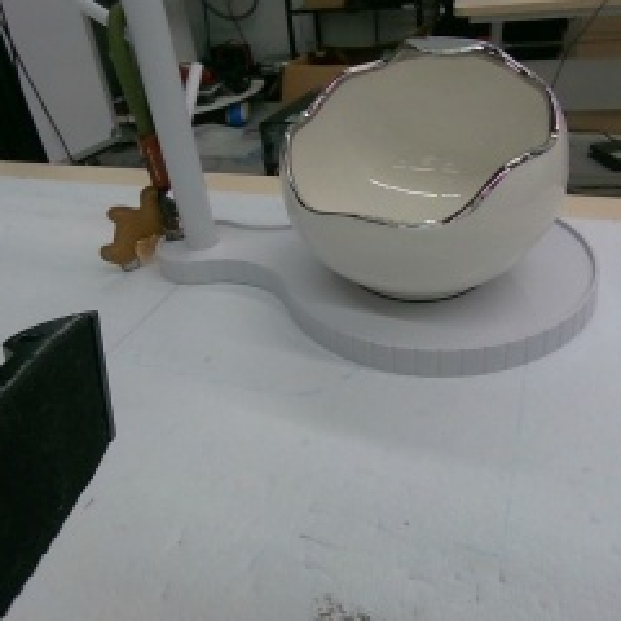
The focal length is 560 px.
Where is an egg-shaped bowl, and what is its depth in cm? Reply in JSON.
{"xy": [423, 148], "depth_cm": 29.8}
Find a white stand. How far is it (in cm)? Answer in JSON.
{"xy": [477, 332], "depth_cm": 25.6}
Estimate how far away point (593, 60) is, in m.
1.73
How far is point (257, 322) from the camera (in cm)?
30.2
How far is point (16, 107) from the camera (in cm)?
120.5
